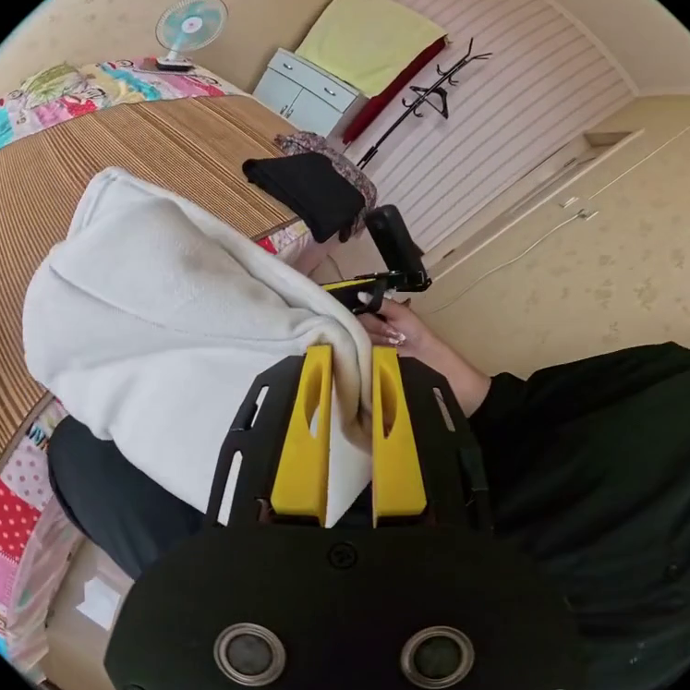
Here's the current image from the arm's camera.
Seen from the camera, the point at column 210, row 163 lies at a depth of fifty-nine centimetres.
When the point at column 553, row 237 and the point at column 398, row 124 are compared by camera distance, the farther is the point at column 398, row 124.
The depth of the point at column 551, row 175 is one hundred sixty centimetres.
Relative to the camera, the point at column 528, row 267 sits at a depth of one hundred one centimetres.
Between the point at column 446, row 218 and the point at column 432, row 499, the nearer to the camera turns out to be the point at column 432, row 499.
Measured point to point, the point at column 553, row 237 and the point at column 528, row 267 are twenty-three centimetres apart.
